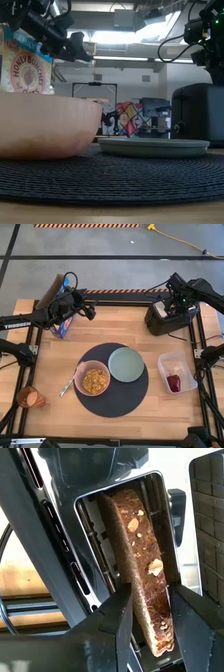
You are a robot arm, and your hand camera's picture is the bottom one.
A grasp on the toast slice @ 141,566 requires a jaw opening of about 2 cm.
